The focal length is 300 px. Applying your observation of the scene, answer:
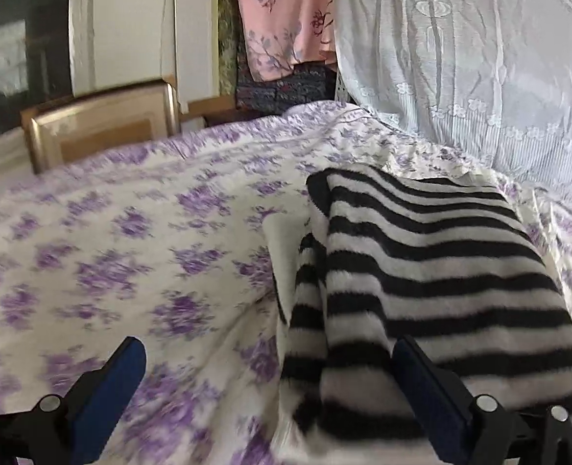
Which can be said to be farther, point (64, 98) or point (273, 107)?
point (273, 107)

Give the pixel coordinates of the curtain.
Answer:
(492, 58)

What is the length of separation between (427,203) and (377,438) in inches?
7.00

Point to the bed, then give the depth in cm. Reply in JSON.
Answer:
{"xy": [115, 249], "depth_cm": 27.3}

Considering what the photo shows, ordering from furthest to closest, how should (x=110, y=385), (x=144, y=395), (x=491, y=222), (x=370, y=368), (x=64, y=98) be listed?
(x=64, y=98) > (x=491, y=222) > (x=144, y=395) > (x=370, y=368) > (x=110, y=385)

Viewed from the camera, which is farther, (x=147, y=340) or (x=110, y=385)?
(x=147, y=340)

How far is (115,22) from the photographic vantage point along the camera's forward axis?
81.6 cm

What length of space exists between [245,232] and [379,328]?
0.764ft

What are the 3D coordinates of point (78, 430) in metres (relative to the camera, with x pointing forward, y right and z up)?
(0.049, -0.051, -0.048)

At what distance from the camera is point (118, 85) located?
956 mm

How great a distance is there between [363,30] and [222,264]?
2.607ft

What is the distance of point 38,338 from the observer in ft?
0.55

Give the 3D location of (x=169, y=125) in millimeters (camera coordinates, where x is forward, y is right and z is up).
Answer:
(1133, -477, 455)

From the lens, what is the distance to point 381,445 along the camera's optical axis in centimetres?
9.0

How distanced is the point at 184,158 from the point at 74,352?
383 mm

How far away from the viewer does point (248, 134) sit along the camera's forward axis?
599mm

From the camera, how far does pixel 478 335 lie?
0.385ft

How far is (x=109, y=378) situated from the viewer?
0.07 meters

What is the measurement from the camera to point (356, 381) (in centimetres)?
10.2
